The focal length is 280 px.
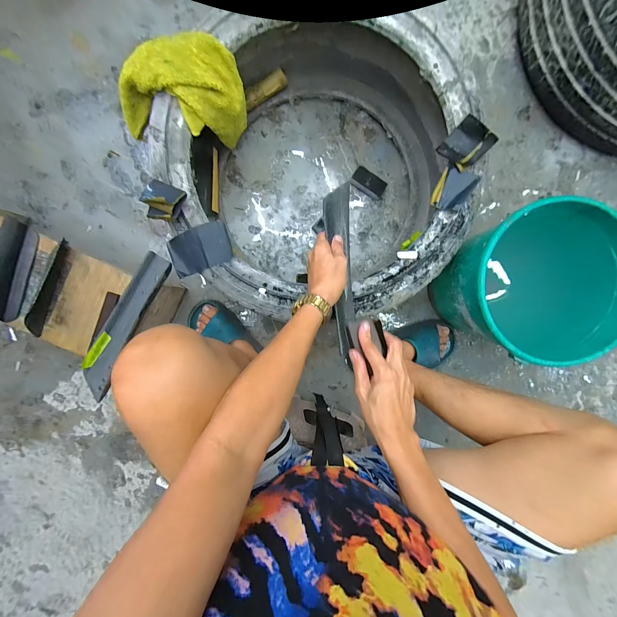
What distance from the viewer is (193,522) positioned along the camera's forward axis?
203 mm

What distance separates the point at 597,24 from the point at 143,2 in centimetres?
93.9

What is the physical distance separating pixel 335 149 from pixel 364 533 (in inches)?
29.17

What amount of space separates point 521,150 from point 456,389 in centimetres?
63.7

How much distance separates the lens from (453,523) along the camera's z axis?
0.324m

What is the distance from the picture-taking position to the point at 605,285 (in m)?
0.517

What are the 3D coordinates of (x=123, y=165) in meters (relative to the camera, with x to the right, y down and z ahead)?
(-0.449, -0.348, 0.691)

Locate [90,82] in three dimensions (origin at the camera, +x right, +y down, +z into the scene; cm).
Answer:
(-51.2, -53.1, 66.9)

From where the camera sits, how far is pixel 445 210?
0.486 m

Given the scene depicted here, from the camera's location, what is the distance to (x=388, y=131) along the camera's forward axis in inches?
26.74

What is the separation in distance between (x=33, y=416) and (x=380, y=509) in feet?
2.887

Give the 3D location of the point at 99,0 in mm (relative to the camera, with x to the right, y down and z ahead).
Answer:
(-478, -704, 651)

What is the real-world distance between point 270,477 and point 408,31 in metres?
0.715

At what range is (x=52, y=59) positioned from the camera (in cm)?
65.4

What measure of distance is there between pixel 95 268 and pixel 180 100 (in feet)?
1.073

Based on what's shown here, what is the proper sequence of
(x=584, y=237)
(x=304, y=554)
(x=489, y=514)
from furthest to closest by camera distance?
1. (x=584, y=237)
2. (x=489, y=514)
3. (x=304, y=554)

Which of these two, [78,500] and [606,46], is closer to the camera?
[606,46]

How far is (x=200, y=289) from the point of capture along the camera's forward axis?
0.723 meters

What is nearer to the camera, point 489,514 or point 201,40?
point 489,514

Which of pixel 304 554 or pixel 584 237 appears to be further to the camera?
pixel 584 237

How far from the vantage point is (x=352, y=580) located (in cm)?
21.5

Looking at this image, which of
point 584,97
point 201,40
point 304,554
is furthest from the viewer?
point 584,97

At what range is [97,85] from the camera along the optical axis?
2.206ft
